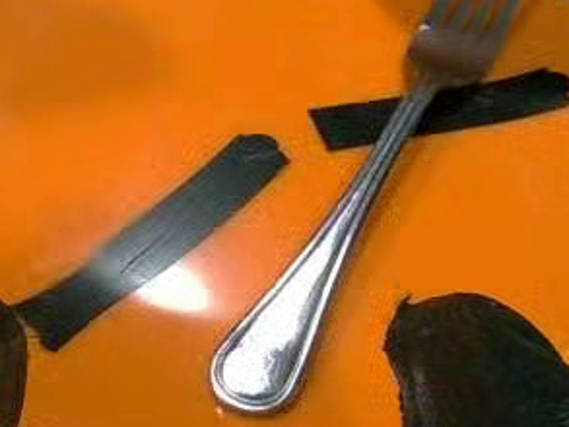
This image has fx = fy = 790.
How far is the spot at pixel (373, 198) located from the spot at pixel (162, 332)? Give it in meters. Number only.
0.070
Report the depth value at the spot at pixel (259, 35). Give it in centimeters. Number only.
25.8
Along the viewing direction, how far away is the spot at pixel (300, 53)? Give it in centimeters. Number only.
25.6
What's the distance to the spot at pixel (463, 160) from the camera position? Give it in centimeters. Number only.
23.5
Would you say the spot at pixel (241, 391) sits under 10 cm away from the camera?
nope
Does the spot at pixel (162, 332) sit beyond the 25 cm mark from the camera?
nope
